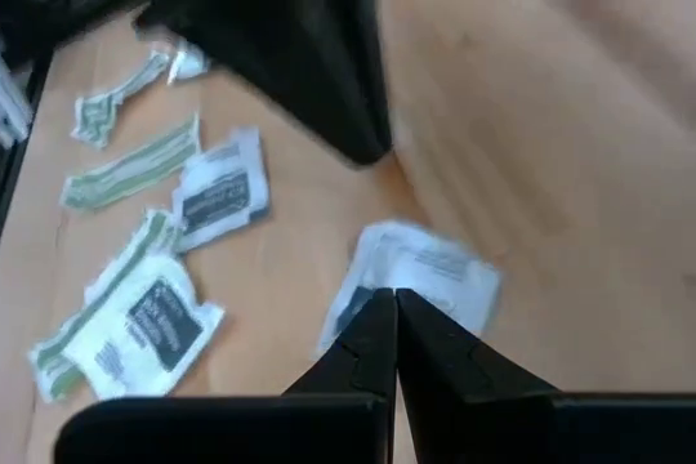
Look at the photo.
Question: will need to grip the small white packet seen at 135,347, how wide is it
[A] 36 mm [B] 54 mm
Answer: [B] 54 mm

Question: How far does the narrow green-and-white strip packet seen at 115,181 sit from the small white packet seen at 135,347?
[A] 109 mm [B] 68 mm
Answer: [A] 109 mm

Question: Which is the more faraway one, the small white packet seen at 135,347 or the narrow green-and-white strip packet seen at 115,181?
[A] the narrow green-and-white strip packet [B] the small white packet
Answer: [A] the narrow green-and-white strip packet

